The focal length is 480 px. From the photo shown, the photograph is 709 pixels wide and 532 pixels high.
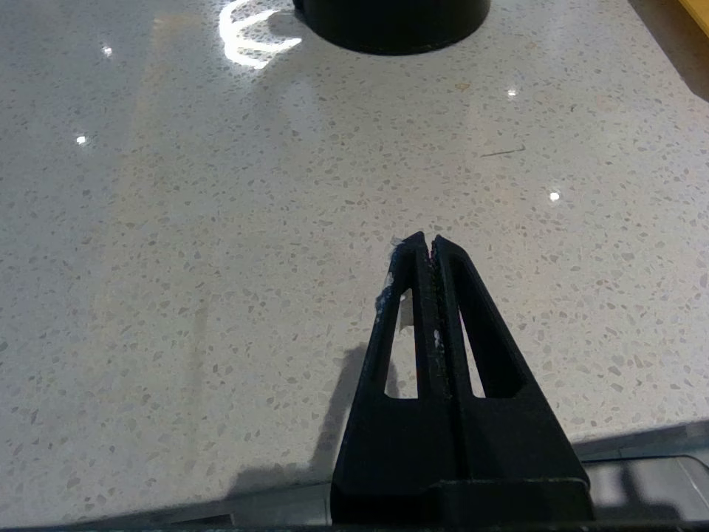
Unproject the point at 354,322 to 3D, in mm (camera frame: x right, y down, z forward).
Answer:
(0, 24, 203)

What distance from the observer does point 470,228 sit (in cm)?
22.5

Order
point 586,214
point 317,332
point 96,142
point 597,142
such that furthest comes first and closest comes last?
point 96,142, point 597,142, point 586,214, point 317,332

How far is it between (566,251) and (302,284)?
0.400ft

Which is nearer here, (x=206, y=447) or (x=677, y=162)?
(x=206, y=447)

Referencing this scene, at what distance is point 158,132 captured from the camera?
0.273 m

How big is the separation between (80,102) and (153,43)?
0.065 meters

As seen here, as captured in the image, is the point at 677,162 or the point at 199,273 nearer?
the point at 199,273

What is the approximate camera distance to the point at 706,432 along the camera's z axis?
179 mm

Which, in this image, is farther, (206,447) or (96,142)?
(96,142)

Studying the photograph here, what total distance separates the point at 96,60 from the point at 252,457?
27.6 cm

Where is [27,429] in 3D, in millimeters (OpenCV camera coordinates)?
(-125, 63, 189)

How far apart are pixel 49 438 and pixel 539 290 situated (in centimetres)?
20.5

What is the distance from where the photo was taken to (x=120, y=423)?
0.187 meters

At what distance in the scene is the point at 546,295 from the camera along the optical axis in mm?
203

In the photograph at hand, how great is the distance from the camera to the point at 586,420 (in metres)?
0.174

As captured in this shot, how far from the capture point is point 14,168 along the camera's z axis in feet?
0.871

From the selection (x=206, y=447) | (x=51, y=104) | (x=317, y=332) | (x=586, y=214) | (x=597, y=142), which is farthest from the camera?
(x=51, y=104)

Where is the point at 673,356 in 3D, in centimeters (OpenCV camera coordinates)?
(13.0, 3.7, 18.5)

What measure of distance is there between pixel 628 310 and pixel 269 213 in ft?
0.559

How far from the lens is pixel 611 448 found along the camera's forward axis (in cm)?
17.8

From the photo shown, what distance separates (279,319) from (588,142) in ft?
0.620

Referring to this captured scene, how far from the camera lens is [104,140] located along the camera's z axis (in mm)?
273
